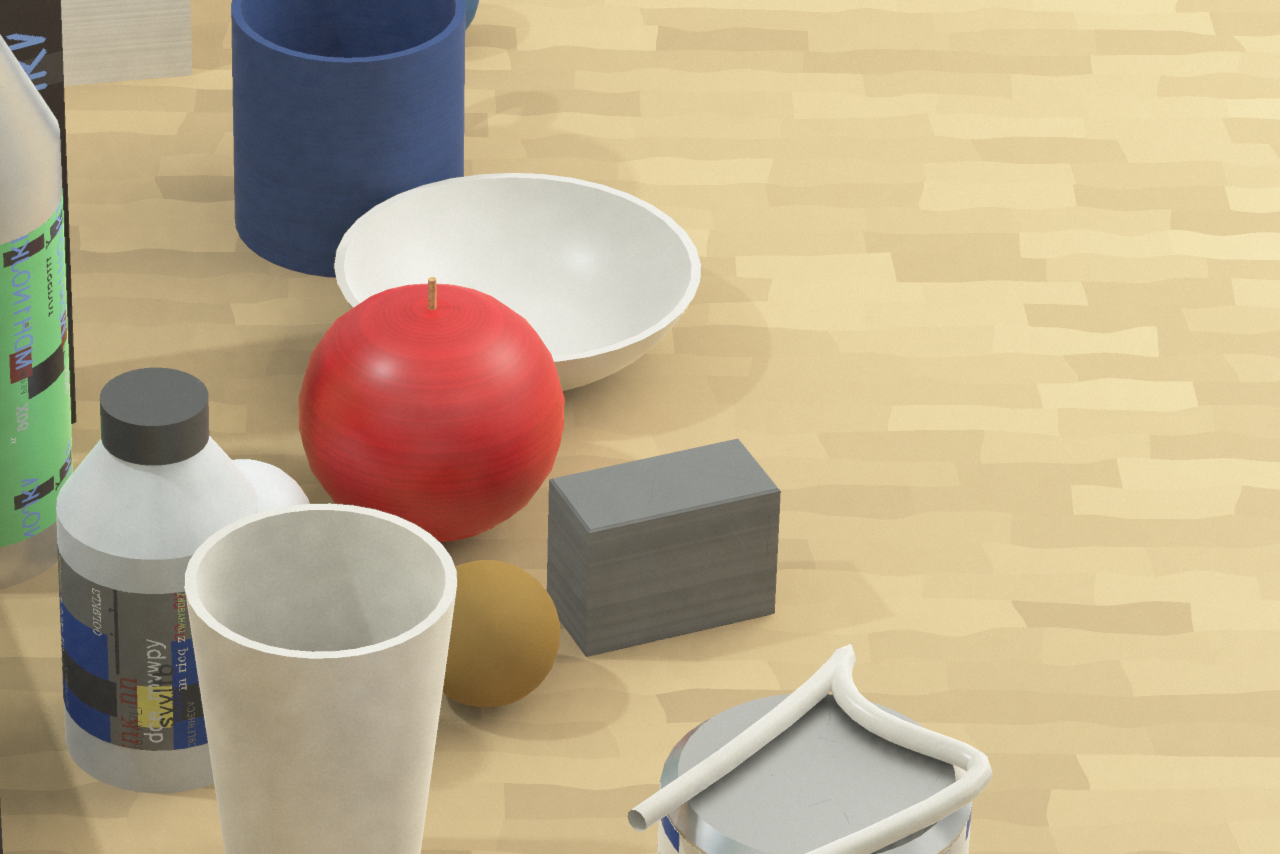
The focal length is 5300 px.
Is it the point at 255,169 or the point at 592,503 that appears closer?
the point at 592,503

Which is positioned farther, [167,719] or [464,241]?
[464,241]

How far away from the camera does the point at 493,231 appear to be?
1738 mm

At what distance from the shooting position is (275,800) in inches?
55.72

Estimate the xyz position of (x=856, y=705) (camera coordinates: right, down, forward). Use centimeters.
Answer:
(5.2, 6.7, 127.1)

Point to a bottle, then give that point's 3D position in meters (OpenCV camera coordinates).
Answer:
[140, 581], at (-0.138, 0.043, 1.465)

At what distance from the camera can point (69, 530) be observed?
1471 mm

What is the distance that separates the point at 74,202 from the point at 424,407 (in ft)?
0.838

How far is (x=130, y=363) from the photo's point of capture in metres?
1.694

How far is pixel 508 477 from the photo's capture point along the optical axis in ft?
5.188

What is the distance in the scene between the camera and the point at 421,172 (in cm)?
173.1

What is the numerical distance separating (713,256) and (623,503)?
0.224 metres

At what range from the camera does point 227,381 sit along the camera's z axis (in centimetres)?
168.7

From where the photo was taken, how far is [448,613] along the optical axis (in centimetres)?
140.4

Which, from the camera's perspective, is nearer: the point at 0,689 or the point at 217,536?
the point at 217,536

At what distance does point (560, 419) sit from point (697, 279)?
0.109m

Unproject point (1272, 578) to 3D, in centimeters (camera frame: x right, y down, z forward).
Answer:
(19.2, 4.6, 161.0)

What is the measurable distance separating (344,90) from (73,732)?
283 mm

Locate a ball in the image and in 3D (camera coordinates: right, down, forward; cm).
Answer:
(499, 635), at (-4.0, 6.0, 151.6)
